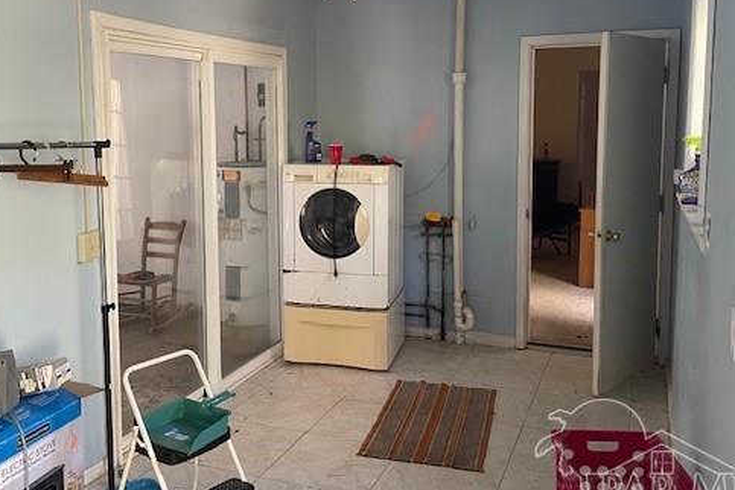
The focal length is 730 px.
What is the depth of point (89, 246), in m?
3.12
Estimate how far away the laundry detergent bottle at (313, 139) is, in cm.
498.0
